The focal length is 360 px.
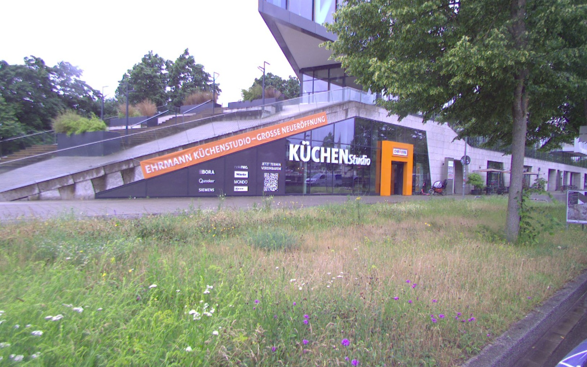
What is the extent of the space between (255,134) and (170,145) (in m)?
4.68

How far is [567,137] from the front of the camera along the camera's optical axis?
16.9m

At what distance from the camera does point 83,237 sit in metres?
4.84

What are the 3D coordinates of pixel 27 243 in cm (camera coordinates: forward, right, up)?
(478, -364, -79)

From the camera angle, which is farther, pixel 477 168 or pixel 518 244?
pixel 477 168

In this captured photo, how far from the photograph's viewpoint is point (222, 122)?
74.9 feet

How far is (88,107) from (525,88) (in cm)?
4580

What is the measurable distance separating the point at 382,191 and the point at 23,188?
859 inches

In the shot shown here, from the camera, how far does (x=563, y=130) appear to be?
17.0 meters

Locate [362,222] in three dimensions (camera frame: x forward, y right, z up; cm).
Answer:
(919, 175, -97)

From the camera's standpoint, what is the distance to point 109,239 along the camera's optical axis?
17.8ft

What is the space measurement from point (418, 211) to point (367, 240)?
18.5 feet

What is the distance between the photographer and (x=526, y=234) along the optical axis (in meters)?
7.42

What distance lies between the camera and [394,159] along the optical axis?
2754 centimetres

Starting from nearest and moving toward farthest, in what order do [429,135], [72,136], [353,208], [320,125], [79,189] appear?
[353,208] → [79,189] → [72,136] → [320,125] → [429,135]

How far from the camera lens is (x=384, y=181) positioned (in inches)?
1060

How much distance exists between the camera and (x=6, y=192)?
42.4 feet

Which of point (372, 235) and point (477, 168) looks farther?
point (477, 168)

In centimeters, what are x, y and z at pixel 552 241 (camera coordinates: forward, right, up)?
(744, 529, -114)

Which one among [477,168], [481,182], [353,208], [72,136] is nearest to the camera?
[353,208]

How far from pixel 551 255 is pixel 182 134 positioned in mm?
18545

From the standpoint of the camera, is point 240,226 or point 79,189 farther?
point 79,189

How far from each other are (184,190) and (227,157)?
9.37 ft
